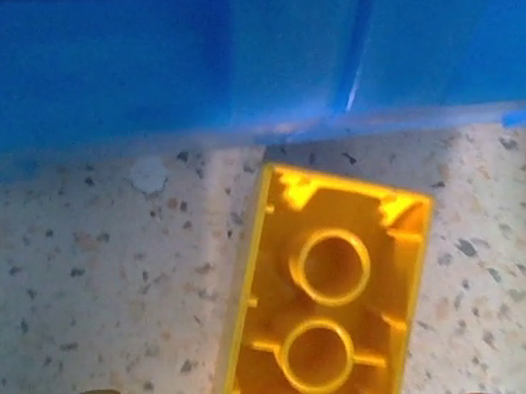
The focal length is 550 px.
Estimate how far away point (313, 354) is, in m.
0.101
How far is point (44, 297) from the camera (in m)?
0.109
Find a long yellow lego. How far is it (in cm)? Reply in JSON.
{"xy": [331, 261], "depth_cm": 10.3}
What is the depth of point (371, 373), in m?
0.100
